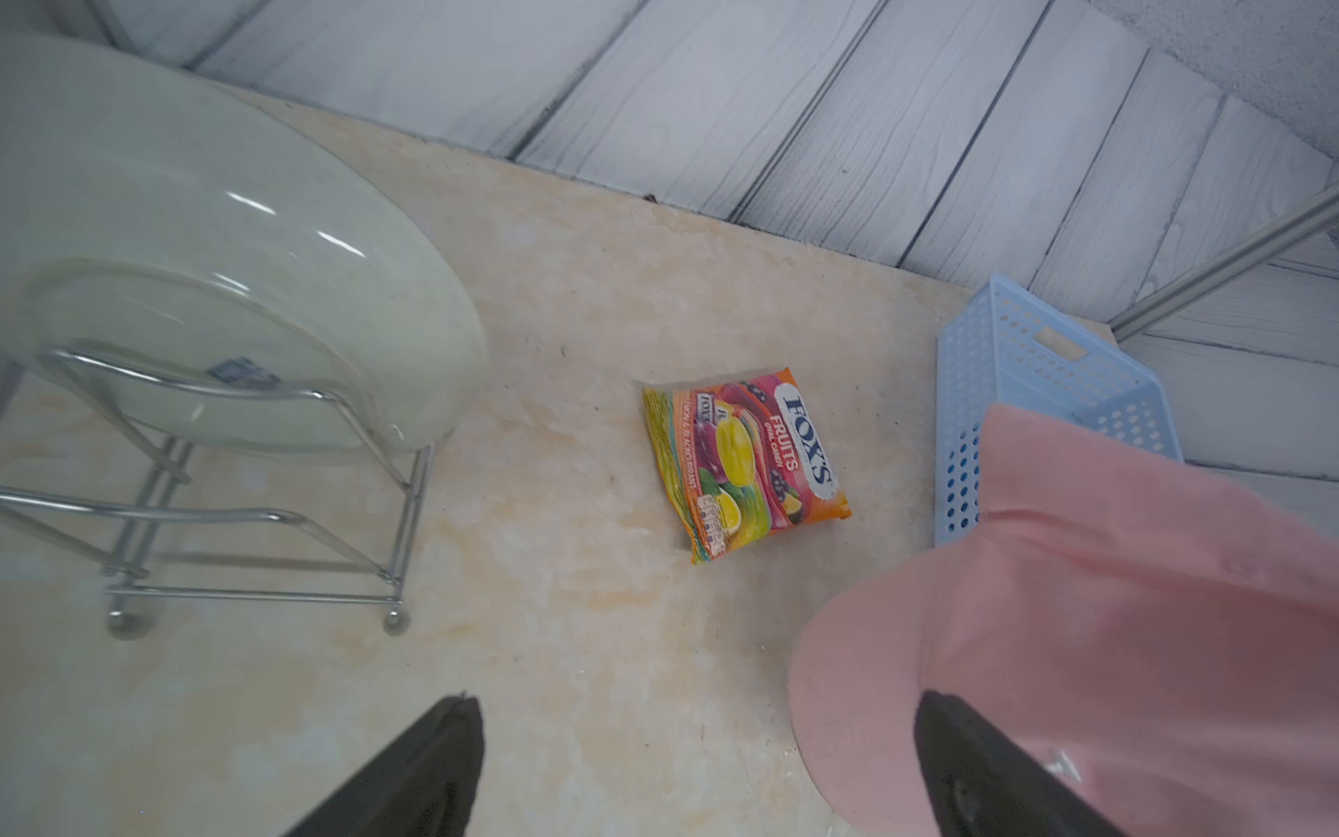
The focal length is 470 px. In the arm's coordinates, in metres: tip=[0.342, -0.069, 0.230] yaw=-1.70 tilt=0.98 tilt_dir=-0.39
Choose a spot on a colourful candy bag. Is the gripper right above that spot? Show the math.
Colourful candy bag: pixel (746, 469)
Spot straight below the gripper: (553, 700)
Gap right in the image ≈ 0.119 m
Gap up in the image ≈ 0.141 m
Image right, in the arm's axes = (cos(yaw), sin(yaw)) = (cos(-1.70), sin(-1.70)) = (-0.129, -0.992)
Image up, in the arm's axes = (-sin(yaw), cos(yaw)) = (0.992, -0.129)
Move = gap right · image right + gap up · image up = 0.119 · (-0.129, -0.992) + 0.141 · (0.992, -0.129) = (0.125, -0.136) m
Target = tip + move = (0.342, -0.069) + (0.125, -0.136) = (0.467, -0.205) m
Length of the move = √(0.125² + (-0.136)²) = 0.185 m
Lined up (within 0.02 m)? 0.185 ≥ 0.02, so no
